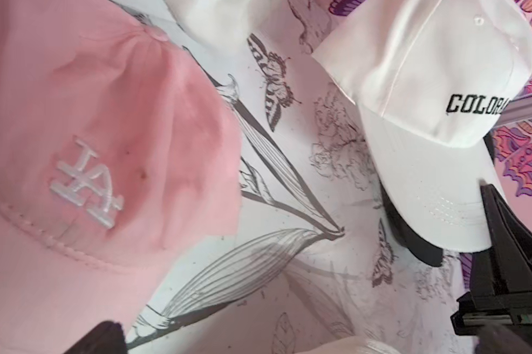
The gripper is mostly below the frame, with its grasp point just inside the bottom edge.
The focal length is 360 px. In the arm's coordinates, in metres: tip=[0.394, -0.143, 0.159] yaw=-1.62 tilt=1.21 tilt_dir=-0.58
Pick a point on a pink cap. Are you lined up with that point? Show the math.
Pink cap: pixel (5, 207)
Where the gripper would land if lowered straight down: (54, 340)
Error right in the picture: about -0.049 m
Error up in the picture: about 0.042 m
Picture right, in the arm's axes = (cos(yaw), sin(yaw)) = (cos(-1.62), sin(-1.62)) = (-0.049, -0.999)
Picture up, in the arm's axes = (-sin(yaw), cos(yaw)) = (0.999, -0.049)
Move = error right * picture right + error up * picture up = -0.049 * (-0.049, -0.999) + 0.042 * (0.999, -0.049) = (0.044, 0.047) m
New position = tip + move = (0.394, -0.143) + (0.044, 0.047) = (0.438, -0.096) m
Length of the move = sqrt(0.044^2 + 0.047^2) = 0.064 m
Lined up (within 0.02 m)? 0.064 >= 0.02, so no
